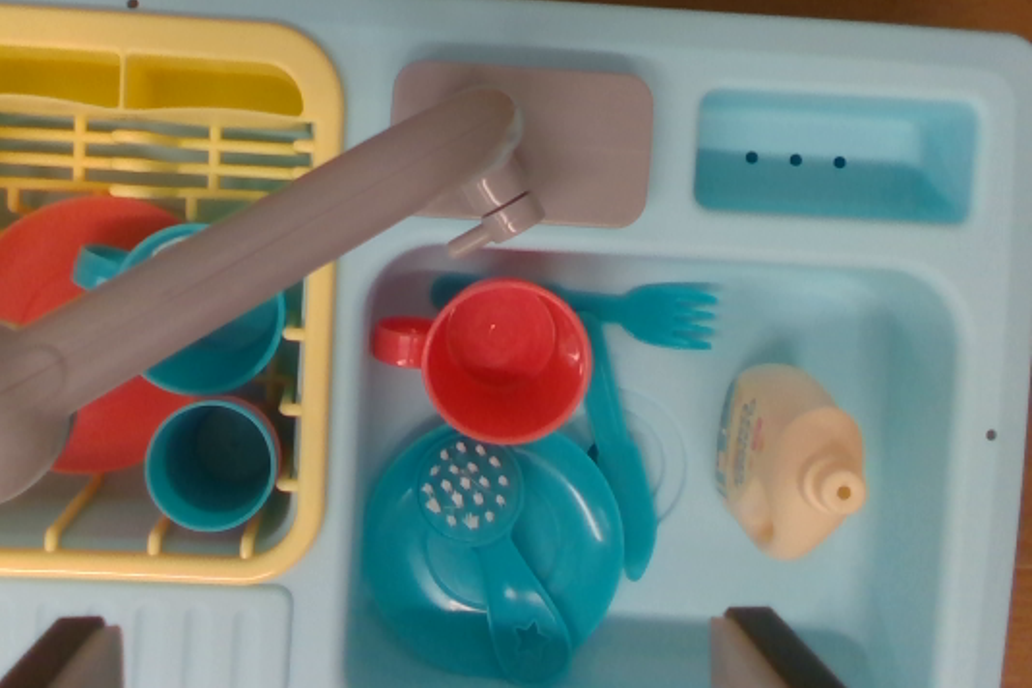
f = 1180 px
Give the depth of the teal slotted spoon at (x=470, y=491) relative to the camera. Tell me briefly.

About 16.8in.

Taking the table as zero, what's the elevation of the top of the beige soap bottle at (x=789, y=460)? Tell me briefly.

Its top is 5.3in up.

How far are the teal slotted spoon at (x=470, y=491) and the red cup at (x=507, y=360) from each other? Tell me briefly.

Close to 2.1in.

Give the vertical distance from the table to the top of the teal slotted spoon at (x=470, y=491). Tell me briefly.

It reaches 2.9in.

